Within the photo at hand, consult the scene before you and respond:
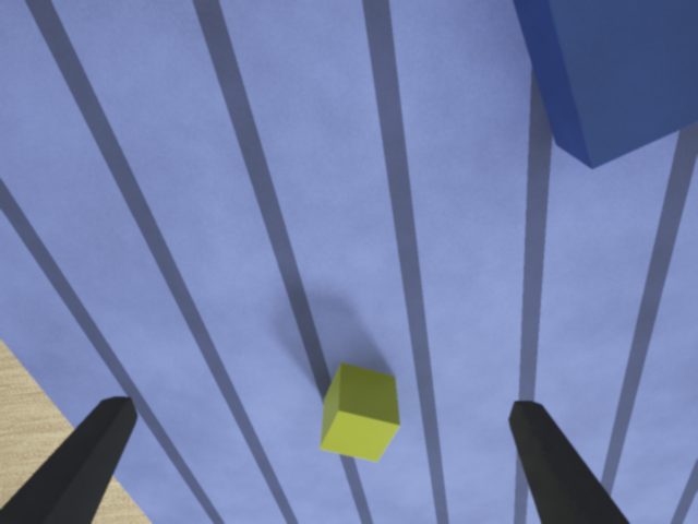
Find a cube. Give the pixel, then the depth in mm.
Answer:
(360,413), 154 mm

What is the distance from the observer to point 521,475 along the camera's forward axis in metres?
0.212

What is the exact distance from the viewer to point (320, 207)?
0.136 meters

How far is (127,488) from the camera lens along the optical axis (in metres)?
0.226

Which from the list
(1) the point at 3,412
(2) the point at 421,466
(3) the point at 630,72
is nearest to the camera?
(3) the point at 630,72

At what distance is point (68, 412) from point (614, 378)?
24.6cm

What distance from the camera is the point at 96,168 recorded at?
0.131m

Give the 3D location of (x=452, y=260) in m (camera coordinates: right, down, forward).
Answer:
(0.037, -0.001, 0.146)

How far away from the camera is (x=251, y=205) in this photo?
0.137m

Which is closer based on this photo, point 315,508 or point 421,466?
point 421,466

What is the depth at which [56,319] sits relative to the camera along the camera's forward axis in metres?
0.164

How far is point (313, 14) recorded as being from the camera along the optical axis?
0.354 ft

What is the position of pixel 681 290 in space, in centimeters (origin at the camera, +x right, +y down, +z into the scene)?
(12.2, 1.1, 15.1)

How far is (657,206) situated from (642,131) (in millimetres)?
48

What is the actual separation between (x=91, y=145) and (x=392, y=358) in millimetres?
132

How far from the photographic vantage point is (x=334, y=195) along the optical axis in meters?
0.134

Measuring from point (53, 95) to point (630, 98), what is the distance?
6.05 inches

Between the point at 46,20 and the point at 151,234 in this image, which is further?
the point at 151,234
